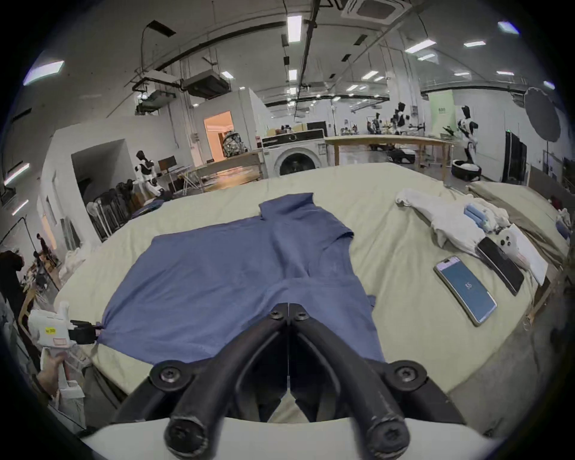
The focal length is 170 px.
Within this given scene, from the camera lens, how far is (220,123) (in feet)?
18.433

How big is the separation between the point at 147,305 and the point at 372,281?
47.6cm

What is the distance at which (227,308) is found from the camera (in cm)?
26.9

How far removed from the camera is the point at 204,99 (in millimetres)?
4747

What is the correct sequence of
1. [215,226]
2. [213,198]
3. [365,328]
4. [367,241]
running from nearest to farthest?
1. [365,328]
2. [367,241]
3. [215,226]
4. [213,198]

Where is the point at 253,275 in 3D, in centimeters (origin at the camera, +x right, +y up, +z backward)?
(-6.9, -9.2, -33.5)

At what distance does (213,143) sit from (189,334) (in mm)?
7367

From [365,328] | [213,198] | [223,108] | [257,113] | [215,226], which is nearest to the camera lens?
[365,328]

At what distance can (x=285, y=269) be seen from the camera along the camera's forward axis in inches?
13.07

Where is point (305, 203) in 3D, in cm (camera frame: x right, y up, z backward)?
(5.9, 8.7, -55.5)

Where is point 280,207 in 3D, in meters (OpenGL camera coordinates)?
(-0.022, 0.071, -0.535)

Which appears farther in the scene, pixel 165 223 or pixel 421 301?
pixel 165 223

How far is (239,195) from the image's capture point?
0.844 m

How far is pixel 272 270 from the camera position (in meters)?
0.339

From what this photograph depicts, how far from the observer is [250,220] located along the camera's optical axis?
533mm

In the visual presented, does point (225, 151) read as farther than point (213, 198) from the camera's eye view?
Yes

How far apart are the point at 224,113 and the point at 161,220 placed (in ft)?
21.329

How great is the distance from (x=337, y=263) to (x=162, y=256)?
0.510m

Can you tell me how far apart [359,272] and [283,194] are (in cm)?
51.1

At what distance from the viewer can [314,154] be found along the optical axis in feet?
4.898

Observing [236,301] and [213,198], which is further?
[213,198]

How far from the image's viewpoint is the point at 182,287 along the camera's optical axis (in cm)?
32.6

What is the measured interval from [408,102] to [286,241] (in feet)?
23.520
